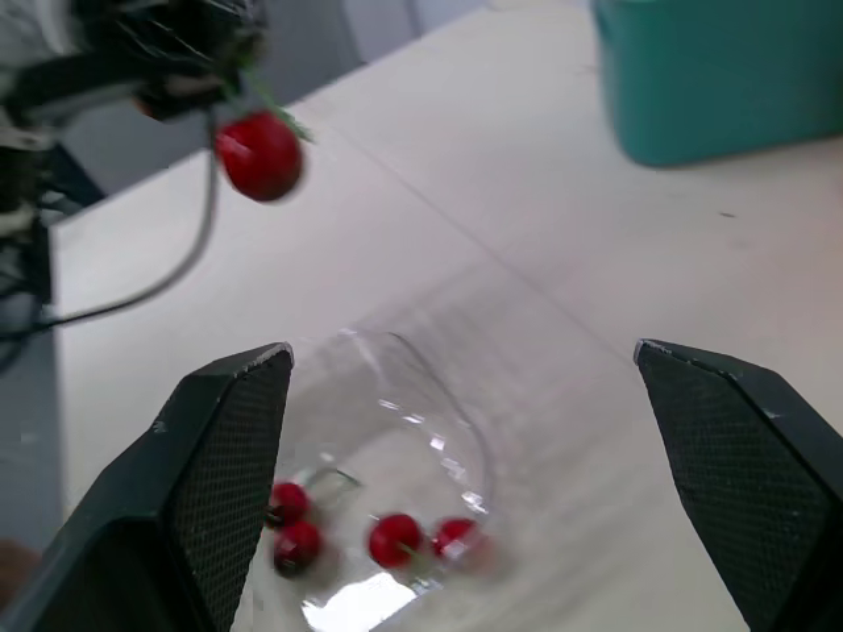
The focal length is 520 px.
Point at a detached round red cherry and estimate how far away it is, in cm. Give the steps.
Pixel: (297, 549)
Opposite edges: (275, 539), (315, 559)
Size in the image = sqrt((315 - 275)^2 + (559 - 539)^2) = 45 px
Real size: about 2.6 cm
Depth = focal length * real size / size in the image = 520 * 2.6 / 45 = 30.0 cm
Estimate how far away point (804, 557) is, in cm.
5.9
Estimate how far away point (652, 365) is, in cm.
9.5
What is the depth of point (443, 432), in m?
0.349
